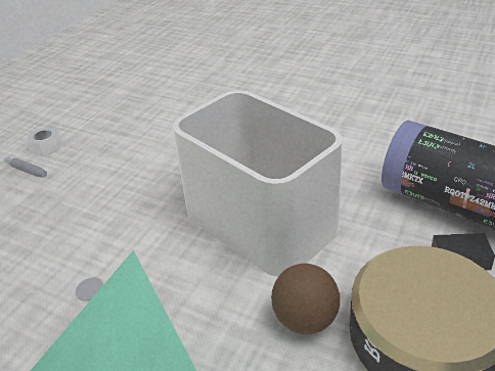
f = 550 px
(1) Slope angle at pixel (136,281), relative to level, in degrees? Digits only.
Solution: 38
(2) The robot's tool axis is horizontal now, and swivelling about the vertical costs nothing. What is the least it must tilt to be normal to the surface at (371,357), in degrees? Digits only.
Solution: 0
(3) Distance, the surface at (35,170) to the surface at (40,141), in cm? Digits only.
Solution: 3.5
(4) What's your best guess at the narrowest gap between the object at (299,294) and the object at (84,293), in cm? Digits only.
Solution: 11.4
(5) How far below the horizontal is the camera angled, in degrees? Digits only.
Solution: 39
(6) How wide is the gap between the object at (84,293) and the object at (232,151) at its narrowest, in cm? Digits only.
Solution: 7.8
